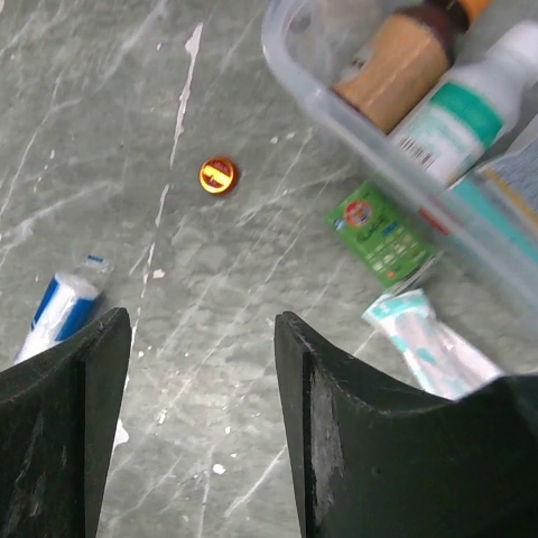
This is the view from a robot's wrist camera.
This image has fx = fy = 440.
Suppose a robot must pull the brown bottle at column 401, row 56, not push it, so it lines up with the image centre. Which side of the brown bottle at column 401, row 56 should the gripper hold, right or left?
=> Left.
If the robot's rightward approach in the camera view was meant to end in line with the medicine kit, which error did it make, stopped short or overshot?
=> Stopped short.
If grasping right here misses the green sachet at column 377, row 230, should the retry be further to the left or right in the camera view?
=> Right.
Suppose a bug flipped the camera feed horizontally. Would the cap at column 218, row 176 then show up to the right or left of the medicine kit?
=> Right.
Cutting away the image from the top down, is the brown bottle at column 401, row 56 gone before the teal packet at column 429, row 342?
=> Yes.
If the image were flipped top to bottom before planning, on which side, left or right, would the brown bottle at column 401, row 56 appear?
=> Right.
